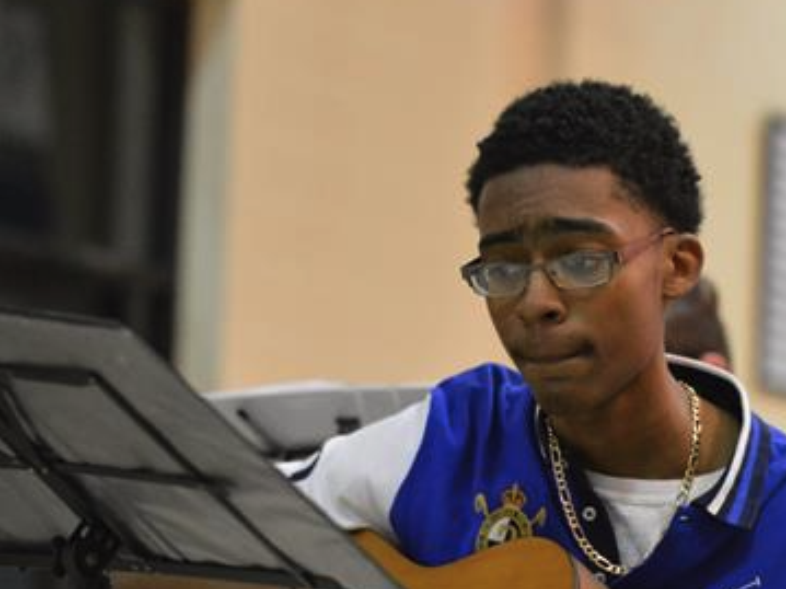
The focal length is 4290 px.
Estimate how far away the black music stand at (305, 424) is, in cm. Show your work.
Edge pixels: (225, 416), (430, 388)
Actual span ≈ 32.6 cm
Span in pixels = sqrt((430 - 225)^2 + (416 - 388)^2) = 207 px
Depth = focal length * actual span / span in pixels = 4290 * 32.6 / 207 = 675.6 cm
